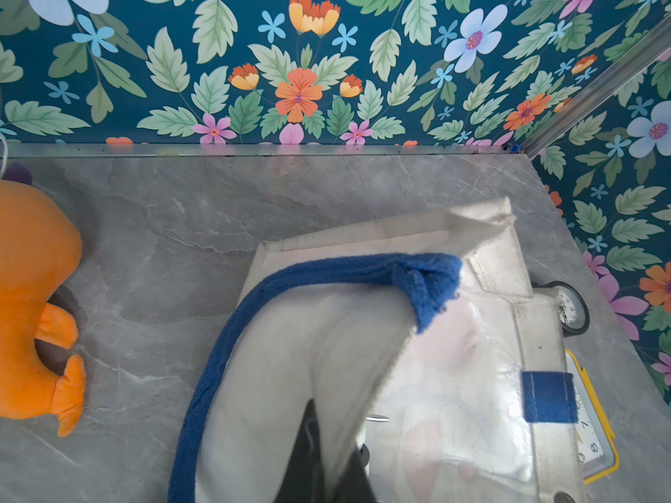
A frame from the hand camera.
Length of the straight line joining point (125, 421) and point (36, 168) (centimeters)? Answer: 31.1 centimeters
Of the two, point (36, 168) and point (62, 27), which one is farther back? Answer: Point (36, 168)
Estimate how far from the lens point (125, 421) is. (Unit: centimeters) Answer: 27.3 centimeters
Roughly how far is point (210, 190) from point (592, 26) in the actual scene (centimeters)? Answer: 64.3 centimeters
Between point (62, 27) and point (346, 48), how far is it (centimeters)? Answer: 31.2 centimeters
please estimate depth for point (210, 190)
(Unit: centimeters) Answer: 39.8 centimeters
From where this photo was taken, how far away is point (346, 48) (centimeters)? Answer: 37.9 centimeters
which is nearer, point (592, 26) or point (590, 311) Answer: Point (592, 26)
